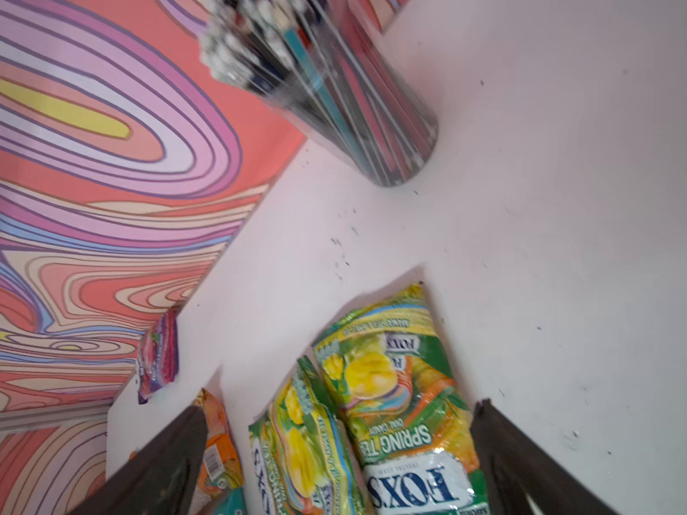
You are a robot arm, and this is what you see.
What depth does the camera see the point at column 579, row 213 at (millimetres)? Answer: Approximately 194 millimetres
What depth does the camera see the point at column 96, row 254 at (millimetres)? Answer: Approximately 442 millimetres
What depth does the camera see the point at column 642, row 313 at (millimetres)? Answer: Approximately 168 millimetres
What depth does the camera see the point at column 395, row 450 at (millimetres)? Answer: Approximately 220 millimetres
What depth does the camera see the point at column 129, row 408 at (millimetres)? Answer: Approximately 635 millimetres
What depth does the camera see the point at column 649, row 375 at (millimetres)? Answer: Approximately 162 millimetres
